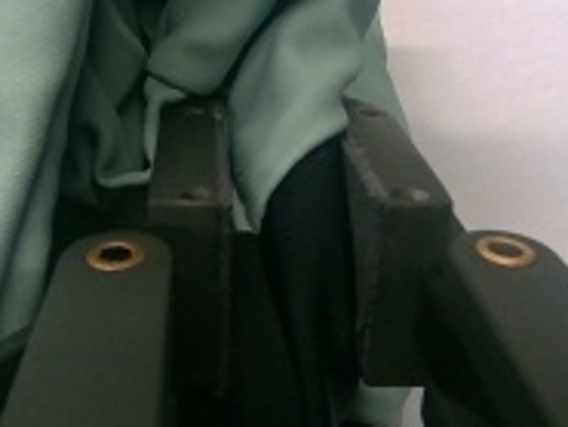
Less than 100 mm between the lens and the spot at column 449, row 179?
no
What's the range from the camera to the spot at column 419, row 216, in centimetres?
about 8.2 cm
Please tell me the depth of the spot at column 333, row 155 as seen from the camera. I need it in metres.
about 0.099 m
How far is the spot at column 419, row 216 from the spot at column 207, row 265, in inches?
about 1.0 in
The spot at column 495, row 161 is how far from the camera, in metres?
about 0.148 m
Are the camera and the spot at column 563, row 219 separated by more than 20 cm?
no
